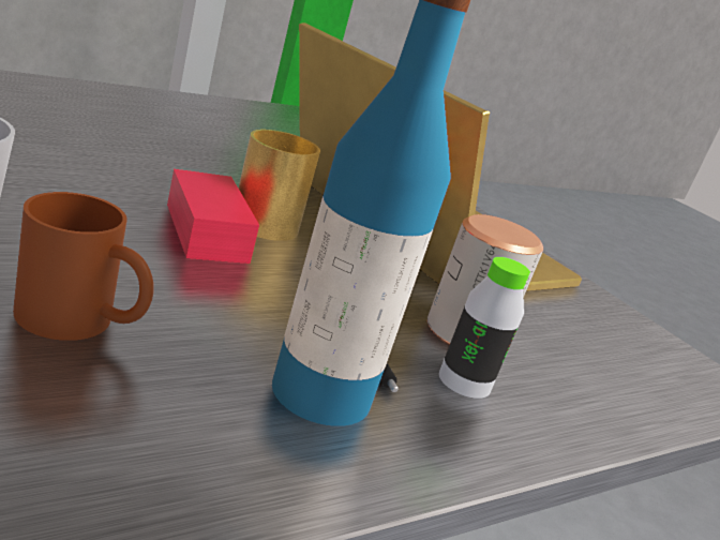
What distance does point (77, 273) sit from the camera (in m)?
0.51

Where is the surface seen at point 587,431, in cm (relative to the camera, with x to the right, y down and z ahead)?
(18.5, 13.1, 61.9)

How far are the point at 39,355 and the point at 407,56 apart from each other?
1.031 ft

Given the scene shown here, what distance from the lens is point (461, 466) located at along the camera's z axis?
527 millimetres

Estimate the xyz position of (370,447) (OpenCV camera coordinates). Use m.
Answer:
(0.007, 0.122, 0.517)

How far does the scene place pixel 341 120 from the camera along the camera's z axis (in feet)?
2.85

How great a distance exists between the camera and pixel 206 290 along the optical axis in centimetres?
64.9

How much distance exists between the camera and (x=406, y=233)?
0.47m

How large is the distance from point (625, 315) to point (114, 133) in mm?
667

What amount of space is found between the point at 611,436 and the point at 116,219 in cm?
42.9

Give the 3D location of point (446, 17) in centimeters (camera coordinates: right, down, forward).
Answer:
(5.0, -14.6, 43.5)

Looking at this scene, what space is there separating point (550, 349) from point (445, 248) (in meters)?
0.14

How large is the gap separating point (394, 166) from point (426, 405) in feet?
0.71

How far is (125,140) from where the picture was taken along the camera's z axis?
939 millimetres

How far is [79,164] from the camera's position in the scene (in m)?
0.83

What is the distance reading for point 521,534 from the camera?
64.29 inches

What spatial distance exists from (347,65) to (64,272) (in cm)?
43.7

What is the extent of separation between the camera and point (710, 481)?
2048mm
